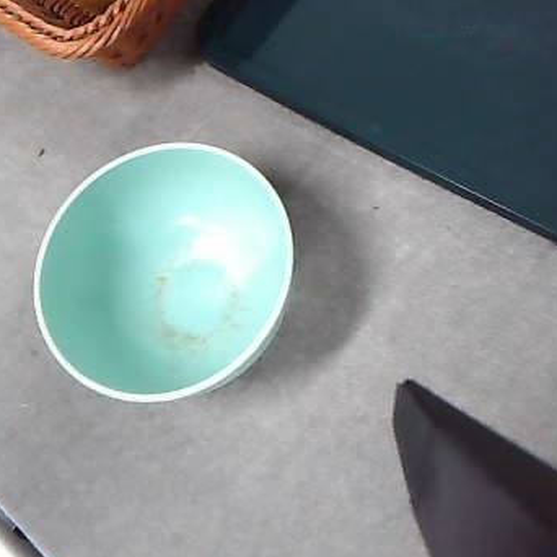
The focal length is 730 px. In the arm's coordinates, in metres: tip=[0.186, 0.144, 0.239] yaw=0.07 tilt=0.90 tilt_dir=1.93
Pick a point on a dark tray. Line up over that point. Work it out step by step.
Dark tray: at (491, 36)
Where the gripper would land: (364, 532)
Error right in the image ≈ 0.088 m
Error up in the image ≈ 0.227 m
Image right, in the arm's axes = (cos(yaw), sin(yaw)) = (cos(0.07), sin(0.07)) = (0.998, 0.070)
Image up, in the arm's axes = (-sin(yaw), cos(yaw)) = (-0.070, 0.998)
Move = error right × image right + error up × image up = 0.088 × (0.998, 0.070) + 0.227 × (-0.070, 0.998) = (0.072, 0.233) m
Goal = tip + move = (0.186, 0.144) + (0.072, 0.233) = (0.258, 0.377) m
Distance to move = √(0.072² + 0.233²) = 0.244 m
Lined up to begin with (within 0.02 m)? 0.244 ≥ 0.02, so no
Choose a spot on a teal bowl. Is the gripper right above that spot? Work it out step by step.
Teal bowl: at (165, 261)
Where the gripper would land: (364, 532)
Error right in the image ≈ -0.083 m
Error up in the image ≈ 0.127 m
Image right, in the arm's axes = (cos(yaw), sin(yaw)) = (cos(0.07), sin(0.07)) = (0.998, 0.070)
Image up, in the arm's axes = (-sin(yaw), cos(yaw)) = (-0.070, 0.998)
Move = error right × image right + error up × image up = -0.083 × (0.998, 0.070) + 0.127 × (-0.070, 0.998) = (-0.092, 0.121) m
Goal = tip + move = (0.186, 0.144) + (-0.092, 0.121) = (0.094, 0.265) m
Distance to move = √((-0.092)² + 0.121²) = 0.152 m
Lined up (within 0.02 m)? 0.152 ≥ 0.02, so no
